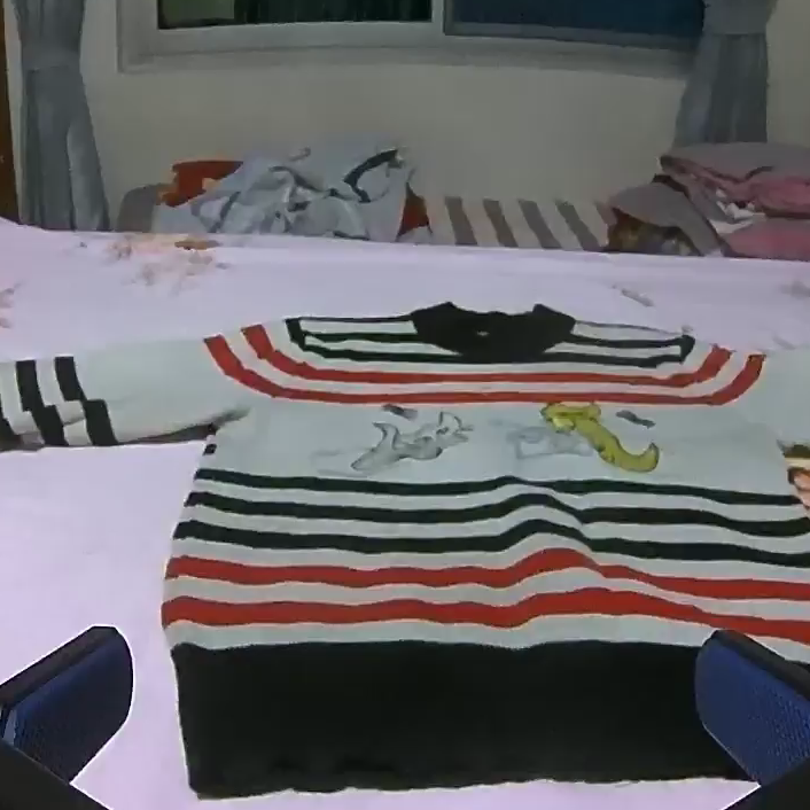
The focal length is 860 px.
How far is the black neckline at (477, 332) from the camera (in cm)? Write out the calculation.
True span ~ 15.4 cm
Endpoints: (414, 331), (570, 334)
Span in the image = sqrt((570 - 414)**2 + (334 - 331)**2) = 156 px
Distance from the camera = focal length * true span / span in the image = 860 * 15.4 / 156 = 84.9 cm
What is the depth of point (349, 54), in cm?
222.0
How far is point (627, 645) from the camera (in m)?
0.452
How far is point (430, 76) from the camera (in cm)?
225.1
